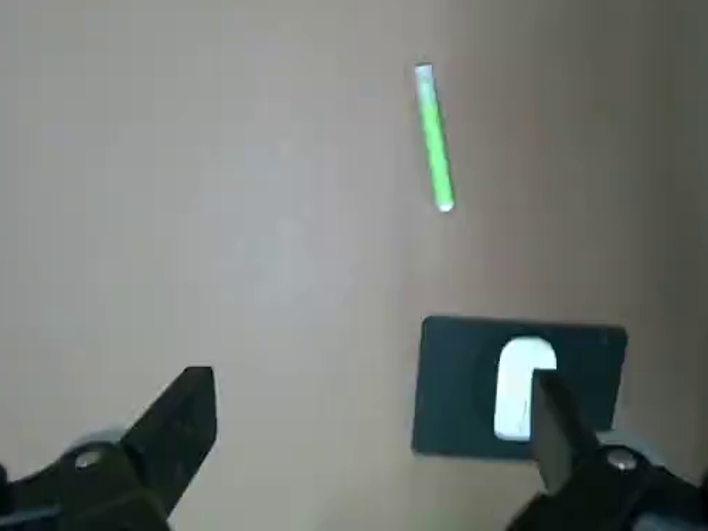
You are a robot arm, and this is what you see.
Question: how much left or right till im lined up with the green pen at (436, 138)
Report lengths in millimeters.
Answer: right 30 mm

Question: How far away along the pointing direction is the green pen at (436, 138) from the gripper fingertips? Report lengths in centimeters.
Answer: 35.3 cm

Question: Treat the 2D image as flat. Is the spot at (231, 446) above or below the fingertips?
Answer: below

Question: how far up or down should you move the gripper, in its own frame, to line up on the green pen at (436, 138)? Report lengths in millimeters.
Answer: up 62 mm

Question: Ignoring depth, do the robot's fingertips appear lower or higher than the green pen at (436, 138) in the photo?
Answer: lower

